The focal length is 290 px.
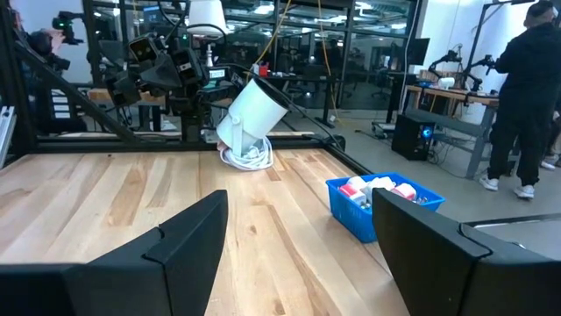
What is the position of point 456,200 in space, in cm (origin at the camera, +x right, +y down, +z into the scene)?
(157.5, 38.6, 252.5)

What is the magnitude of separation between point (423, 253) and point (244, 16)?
4.471m

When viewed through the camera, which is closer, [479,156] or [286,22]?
[479,156]

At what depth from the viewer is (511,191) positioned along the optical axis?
2782 millimetres

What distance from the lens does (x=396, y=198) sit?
0.306 feet

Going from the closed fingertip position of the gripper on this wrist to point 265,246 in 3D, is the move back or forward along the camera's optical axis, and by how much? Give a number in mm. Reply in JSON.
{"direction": "forward", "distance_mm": 280}

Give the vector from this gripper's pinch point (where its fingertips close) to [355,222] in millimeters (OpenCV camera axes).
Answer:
(100, 76, 305)

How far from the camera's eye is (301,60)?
4404 mm

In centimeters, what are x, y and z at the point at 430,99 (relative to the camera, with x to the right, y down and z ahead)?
(193.0, -73.0, 362.0)

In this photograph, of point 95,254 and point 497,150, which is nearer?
point 95,254

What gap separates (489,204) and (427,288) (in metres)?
3.056

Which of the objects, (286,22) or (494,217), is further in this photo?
(286,22)

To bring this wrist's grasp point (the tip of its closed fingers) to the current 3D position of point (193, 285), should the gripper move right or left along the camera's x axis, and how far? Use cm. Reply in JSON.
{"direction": "left", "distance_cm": 3.3}

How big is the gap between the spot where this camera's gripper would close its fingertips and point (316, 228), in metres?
0.343

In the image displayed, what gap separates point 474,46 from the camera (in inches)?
149.74

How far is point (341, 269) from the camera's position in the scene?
1.165 feet

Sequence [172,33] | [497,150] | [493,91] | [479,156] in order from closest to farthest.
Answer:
[172,33] → [497,150] → [479,156] → [493,91]

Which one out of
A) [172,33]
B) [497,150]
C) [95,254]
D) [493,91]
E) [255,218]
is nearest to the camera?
[95,254]

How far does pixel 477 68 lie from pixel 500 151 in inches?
56.94

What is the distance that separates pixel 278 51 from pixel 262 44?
10.22 inches

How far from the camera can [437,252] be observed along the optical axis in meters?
0.069

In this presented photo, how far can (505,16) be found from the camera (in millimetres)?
3576

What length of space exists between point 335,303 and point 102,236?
313mm

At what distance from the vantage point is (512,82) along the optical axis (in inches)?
96.72

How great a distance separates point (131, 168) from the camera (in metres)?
0.602

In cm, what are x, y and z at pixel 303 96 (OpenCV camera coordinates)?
(42.8, -104.6, 499.6)

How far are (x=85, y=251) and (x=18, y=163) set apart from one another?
391 millimetres
